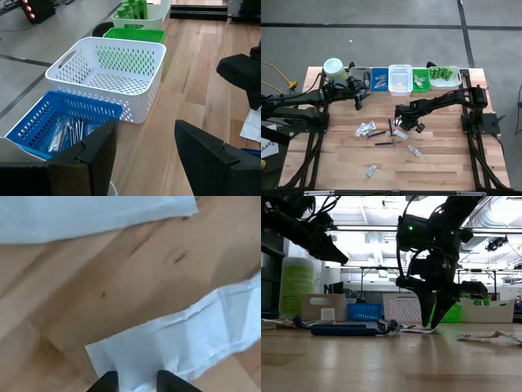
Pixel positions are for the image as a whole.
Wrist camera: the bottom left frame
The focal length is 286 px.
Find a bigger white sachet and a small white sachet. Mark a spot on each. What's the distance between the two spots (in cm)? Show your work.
Bigger white sachet: at (48, 206), depth ≈ 9.4 cm
Small white sachet: at (205, 332), depth ≈ 10.8 cm
Difference in the image plane ≈ 7.1 cm
Depth difference = 10.8 - 9.4 = 1.4 cm
Straight-line distance = √(difference in the image plane² + depth difference²) = √(7.1² + 1.4²) = 7.2 cm
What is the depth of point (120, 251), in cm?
10.2
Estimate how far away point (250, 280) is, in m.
0.112
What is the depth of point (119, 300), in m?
0.105
